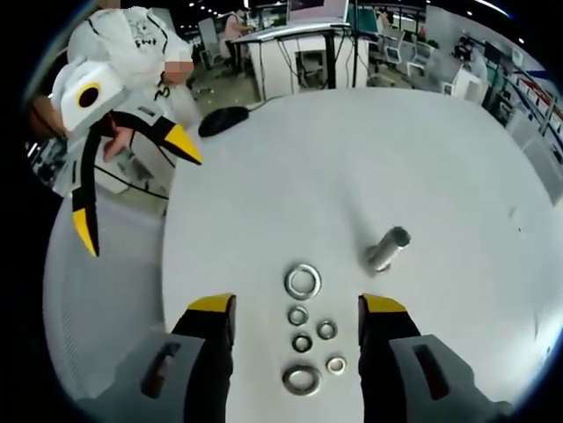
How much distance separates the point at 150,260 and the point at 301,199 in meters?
0.22

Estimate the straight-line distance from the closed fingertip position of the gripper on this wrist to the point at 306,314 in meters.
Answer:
0.04

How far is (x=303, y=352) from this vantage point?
0.14 meters

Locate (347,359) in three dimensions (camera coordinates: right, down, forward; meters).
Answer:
(0.054, 0.130, 0.127)

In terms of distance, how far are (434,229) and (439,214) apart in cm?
2.7

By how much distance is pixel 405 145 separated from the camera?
250 millimetres

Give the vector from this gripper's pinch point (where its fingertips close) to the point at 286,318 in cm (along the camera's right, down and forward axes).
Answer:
(-0.5, 3.3, 3.0)

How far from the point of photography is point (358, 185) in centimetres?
22.0

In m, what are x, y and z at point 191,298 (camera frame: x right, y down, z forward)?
(-0.107, 0.091, 0.174)

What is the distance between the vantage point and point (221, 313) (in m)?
0.08

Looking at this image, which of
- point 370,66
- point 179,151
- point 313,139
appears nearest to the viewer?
point 179,151

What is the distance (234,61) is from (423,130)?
3.97 meters

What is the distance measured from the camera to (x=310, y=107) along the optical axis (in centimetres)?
33.0

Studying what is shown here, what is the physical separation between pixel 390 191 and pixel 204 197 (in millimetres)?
248

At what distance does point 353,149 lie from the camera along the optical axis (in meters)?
0.25

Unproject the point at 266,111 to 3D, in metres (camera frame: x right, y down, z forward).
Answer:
(-0.045, -0.216, 0.341)

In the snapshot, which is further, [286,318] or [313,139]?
[313,139]

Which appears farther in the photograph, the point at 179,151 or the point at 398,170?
the point at 398,170

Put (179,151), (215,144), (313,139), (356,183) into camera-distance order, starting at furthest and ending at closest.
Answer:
1. (215,144)
2. (313,139)
3. (356,183)
4. (179,151)

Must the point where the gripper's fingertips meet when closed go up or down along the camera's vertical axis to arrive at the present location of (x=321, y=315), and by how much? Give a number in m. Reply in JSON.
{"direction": "down", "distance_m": 0.029}

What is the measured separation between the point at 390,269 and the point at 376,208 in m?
0.07

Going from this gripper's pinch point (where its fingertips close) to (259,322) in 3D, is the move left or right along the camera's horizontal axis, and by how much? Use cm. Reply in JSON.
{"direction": "left", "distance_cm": 3.1}

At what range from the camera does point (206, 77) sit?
2.85 m

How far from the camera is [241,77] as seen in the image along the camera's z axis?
97.86 inches

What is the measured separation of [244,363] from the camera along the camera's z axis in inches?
5.31

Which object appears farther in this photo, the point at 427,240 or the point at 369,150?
the point at 369,150

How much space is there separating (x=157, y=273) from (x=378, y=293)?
0.26m
